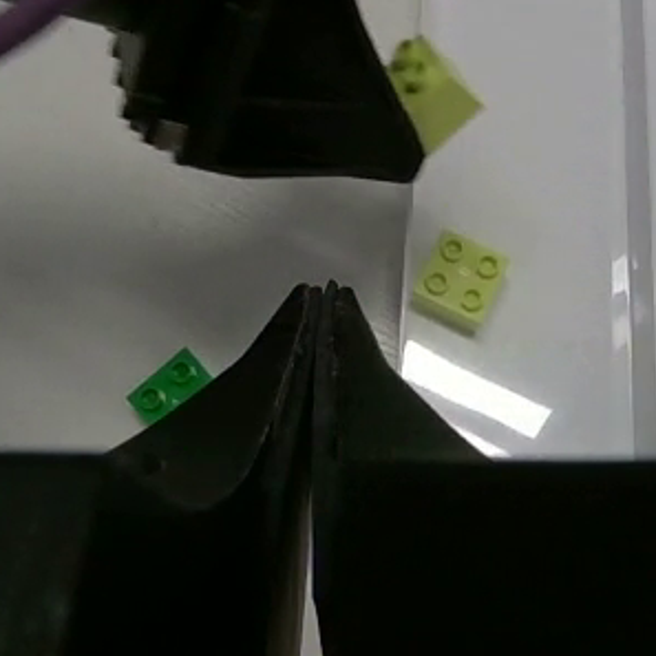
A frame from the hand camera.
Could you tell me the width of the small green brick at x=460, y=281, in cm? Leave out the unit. 3
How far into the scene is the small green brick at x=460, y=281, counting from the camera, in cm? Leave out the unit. 36
